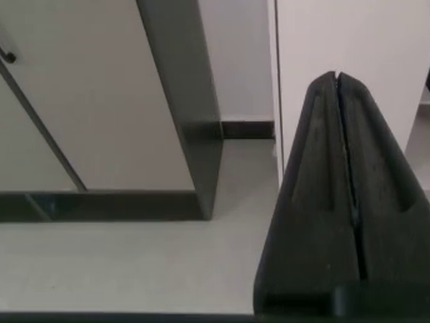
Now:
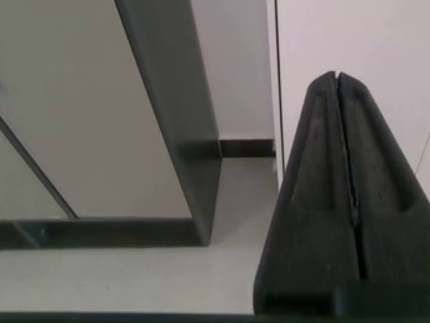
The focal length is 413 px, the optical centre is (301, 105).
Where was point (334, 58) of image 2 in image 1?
[328, 30]
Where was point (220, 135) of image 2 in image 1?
[222, 117]
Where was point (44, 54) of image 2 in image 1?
[62, 25]
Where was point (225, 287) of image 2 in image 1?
[227, 263]
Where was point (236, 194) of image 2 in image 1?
[237, 173]
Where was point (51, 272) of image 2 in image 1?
[61, 244]
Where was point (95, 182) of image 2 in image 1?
[105, 153]
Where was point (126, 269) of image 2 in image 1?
[132, 242]
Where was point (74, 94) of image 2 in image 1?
[88, 64]
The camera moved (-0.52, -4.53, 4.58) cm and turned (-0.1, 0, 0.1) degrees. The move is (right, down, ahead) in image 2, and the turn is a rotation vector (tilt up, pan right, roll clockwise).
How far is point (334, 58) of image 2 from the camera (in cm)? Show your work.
Match in image 1: (328, 30)
Lens distortion: small
Corrected for the turn = (328, 30) rotated by (0.1, 0, -0.1) degrees = (328, 29)
Disparity in y = 29 − 58 = -29 px
Pixels from centre = 29 − 105 = -76 px
Depth = (focal length × move down − pixels from centre × move ahead) ÷ disparity = (413 × (-4.53) − (-76) × 4.58) ÷ (-29) = (-1870.89 − (-348.08)) ÷ (-29) = -1522.81 ÷ (-29) = 52.5 cm
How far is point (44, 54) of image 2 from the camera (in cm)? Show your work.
Match in image 1: (62, 25)
Lens distortion: small
Corrected for the turn = (62, 25) rotated by (0.1, 0, -0.1) degrees = (62, 25)
Disparity in y = 25 − 54 = -29 px
Pixels from centre = 25 − 105 = -80 px
Depth = (focal length × move down − pixels from centre × move ahead) ÷ disparity = (413 × (-4.53) − (-80) × 4.58) ÷ (-29) = (-1870.89 − (-366.4)) ÷ (-29) = -1504.49 ÷ (-29) = 51.9 cm
